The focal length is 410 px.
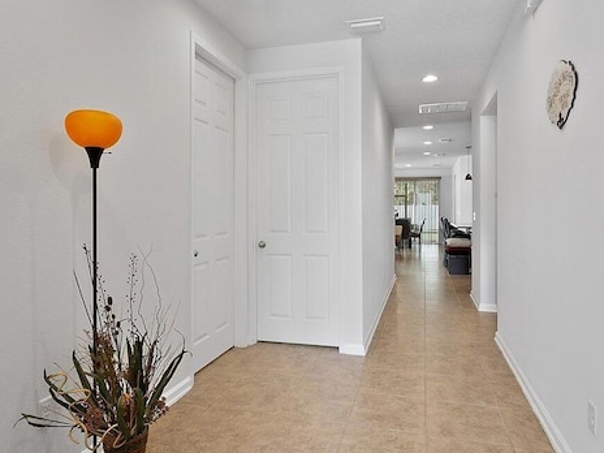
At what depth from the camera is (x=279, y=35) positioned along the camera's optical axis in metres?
3.31

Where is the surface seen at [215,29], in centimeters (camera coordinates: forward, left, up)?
(310, 67, 153)

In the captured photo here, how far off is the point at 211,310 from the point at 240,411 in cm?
96

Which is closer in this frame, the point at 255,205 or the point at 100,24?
the point at 100,24

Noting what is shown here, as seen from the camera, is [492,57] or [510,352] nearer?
[510,352]

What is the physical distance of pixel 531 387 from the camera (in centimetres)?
250

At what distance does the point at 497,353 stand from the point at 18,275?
3382 millimetres

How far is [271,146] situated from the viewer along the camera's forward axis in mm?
3640

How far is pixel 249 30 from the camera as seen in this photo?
127 inches

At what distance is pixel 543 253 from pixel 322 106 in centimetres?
211

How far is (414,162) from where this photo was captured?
12.1 m

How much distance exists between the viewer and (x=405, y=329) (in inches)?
163

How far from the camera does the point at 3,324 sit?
1.61 m

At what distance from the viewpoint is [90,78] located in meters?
1.97

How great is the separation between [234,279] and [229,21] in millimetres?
2125

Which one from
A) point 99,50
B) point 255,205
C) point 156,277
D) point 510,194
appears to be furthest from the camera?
point 255,205

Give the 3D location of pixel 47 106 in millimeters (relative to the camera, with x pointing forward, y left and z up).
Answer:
(1752, 1088, 518)

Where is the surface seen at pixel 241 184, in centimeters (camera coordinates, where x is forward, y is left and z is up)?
(360, 53, 38)

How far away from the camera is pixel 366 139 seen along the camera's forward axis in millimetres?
3737

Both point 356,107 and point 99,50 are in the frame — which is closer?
point 99,50

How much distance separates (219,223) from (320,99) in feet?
4.53

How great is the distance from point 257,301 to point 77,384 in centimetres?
193

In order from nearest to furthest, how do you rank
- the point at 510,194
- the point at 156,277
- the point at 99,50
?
the point at 99,50 → the point at 156,277 → the point at 510,194
